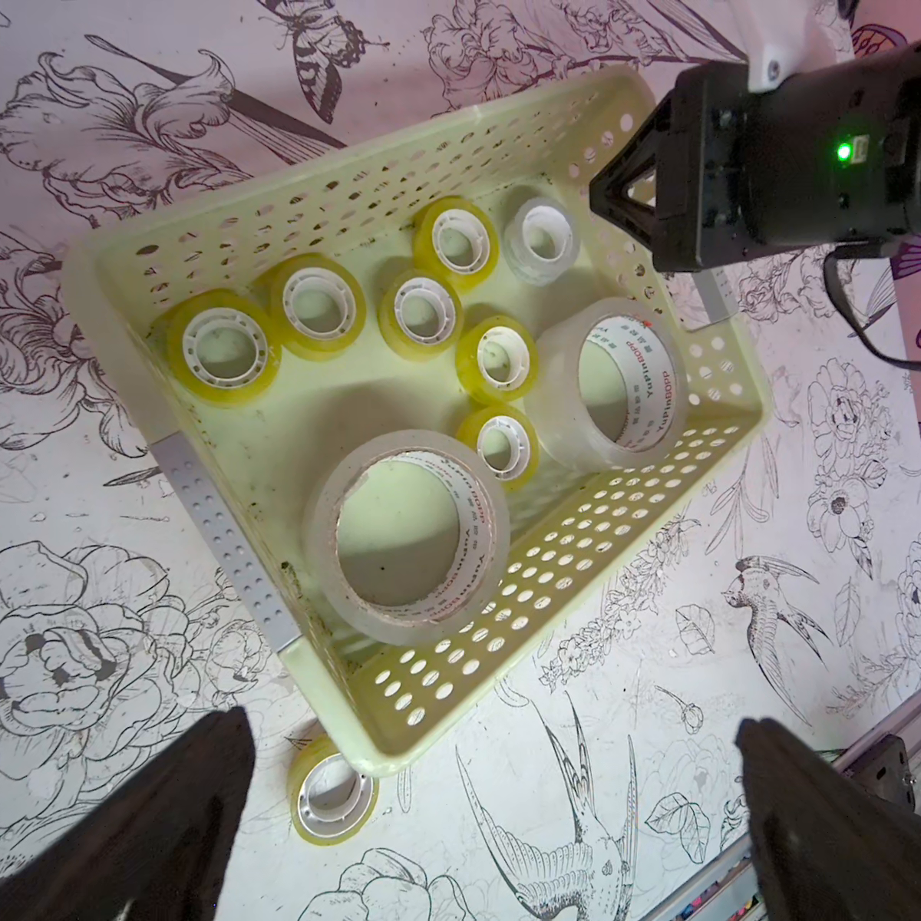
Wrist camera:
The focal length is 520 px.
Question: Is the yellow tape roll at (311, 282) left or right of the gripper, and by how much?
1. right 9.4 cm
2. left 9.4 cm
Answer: 2

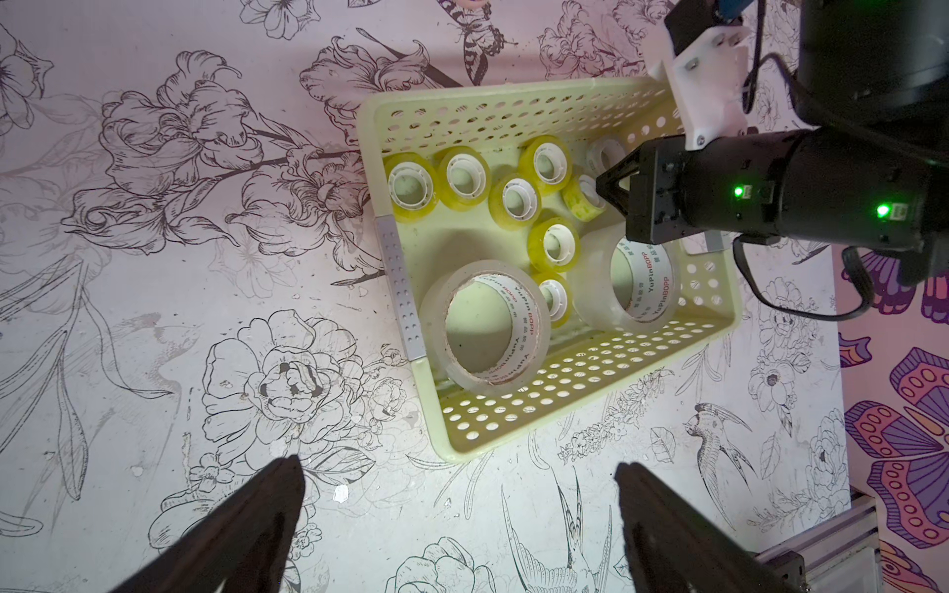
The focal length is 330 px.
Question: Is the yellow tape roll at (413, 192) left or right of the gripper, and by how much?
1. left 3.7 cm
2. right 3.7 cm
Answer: 1

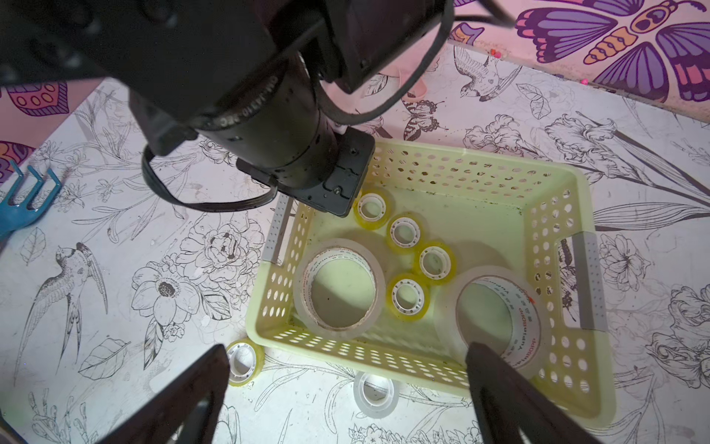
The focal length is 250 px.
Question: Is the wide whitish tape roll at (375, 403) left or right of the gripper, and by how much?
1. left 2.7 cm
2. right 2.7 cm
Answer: 2

